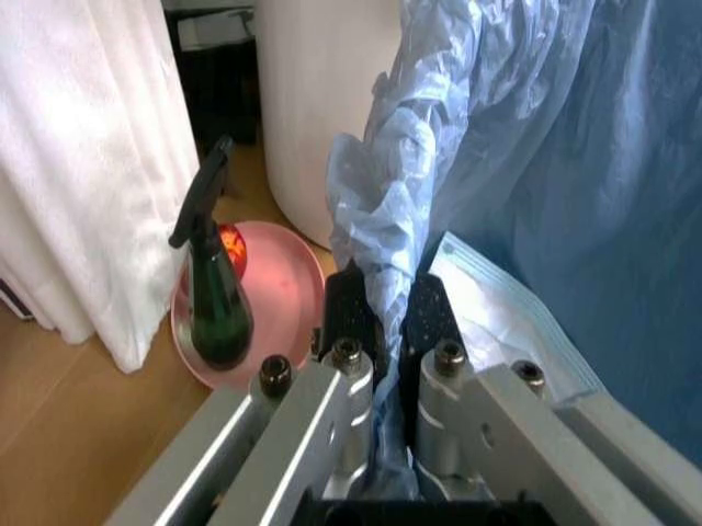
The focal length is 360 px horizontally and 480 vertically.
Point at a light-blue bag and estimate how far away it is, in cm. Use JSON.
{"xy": [527, 163], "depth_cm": 20.9}
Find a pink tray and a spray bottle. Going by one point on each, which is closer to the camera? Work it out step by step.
Pink tray: at (285, 308), depth ≈ 52.1 cm
Spray bottle: at (213, 297), depth ≈ 39.5 cm
Compare the depths: 39.5 < 52.1
Closer to the camera: spray bottle
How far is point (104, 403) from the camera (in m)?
0.433
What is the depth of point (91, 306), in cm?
36.3
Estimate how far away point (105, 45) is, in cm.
30.5
